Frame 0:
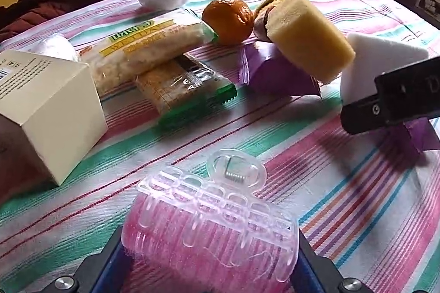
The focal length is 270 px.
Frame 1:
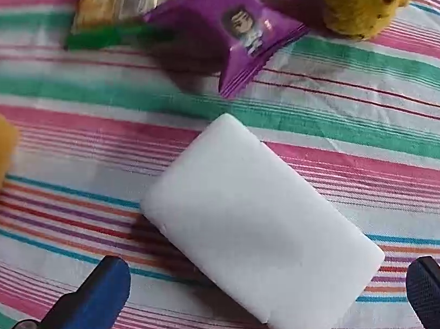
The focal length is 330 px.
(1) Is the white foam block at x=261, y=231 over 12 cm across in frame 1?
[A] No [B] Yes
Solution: [A]
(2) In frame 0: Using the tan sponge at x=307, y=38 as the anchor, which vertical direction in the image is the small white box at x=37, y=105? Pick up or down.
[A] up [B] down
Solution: [B]
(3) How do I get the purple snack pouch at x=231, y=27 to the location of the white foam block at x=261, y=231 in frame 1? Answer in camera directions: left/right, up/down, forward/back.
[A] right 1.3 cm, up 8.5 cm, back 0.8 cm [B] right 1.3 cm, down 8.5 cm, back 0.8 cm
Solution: [B]
